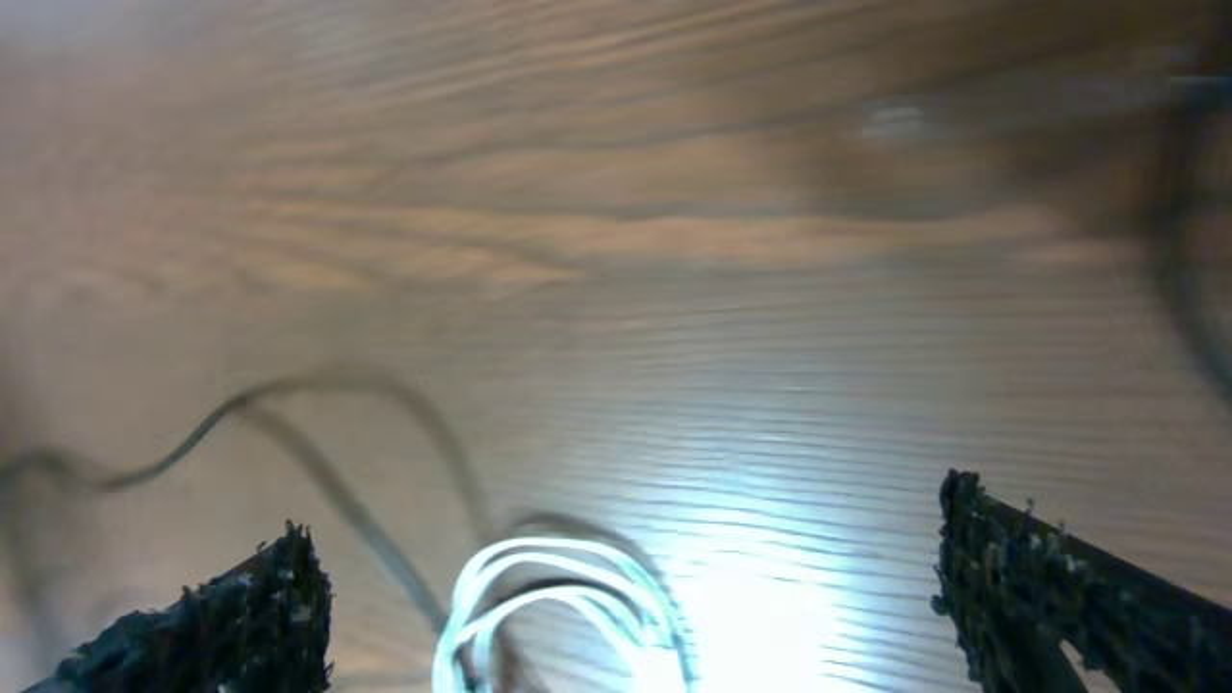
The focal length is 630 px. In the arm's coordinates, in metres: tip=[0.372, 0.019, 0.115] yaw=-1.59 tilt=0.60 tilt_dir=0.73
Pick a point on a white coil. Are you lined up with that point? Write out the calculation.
White coil: pixel (559, 597)
Where the gripper would land, going straight down: (771, 447)
Offset right in the picture ≈ -0.084 m
Offset up in the picture ≈ -0.068 m
Picture right, in the arm's axes = (cos(yaw), sin(yaw)) = (cos(-1.59), sin(-1.59)) = (-0.019, -1.000)
Picture up, in the arm's axes = (-sin(yaw), cos(yaw)) = (1.000, -0.019)
Move = offset right × picture right + offset up × picture up = -0.084 × (-0.019, -1.000) + (-0.068) × (1.000, -0.019) = (-0.066, 0.085) m
New position = tip + move = (0.372, 0.019) + (-0.066, 0.085) = (0.306, 0.104) m
Distance to move = √((-0.066)² + 0.085²) = 0.108 m
Lined up (within 0.02 m)? 0.108 ≥ 0.02, so no
